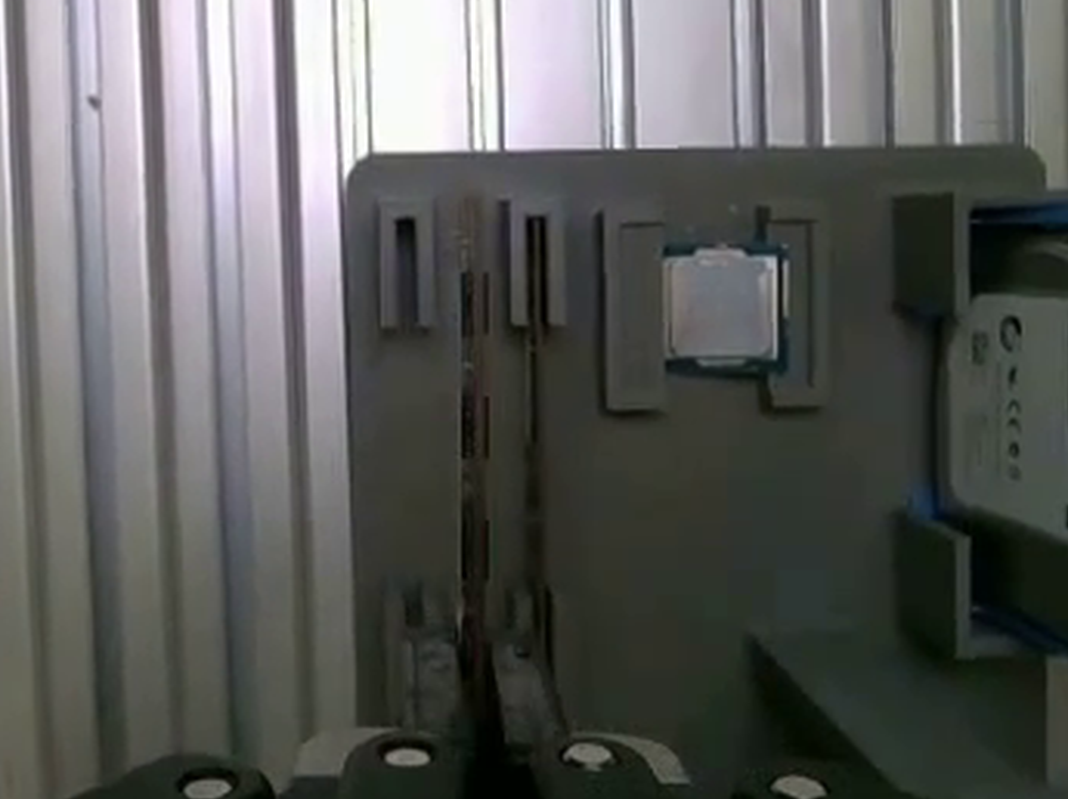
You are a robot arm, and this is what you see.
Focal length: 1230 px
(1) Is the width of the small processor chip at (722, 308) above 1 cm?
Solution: yep
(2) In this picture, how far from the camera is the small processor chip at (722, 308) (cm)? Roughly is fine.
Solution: 35 cm
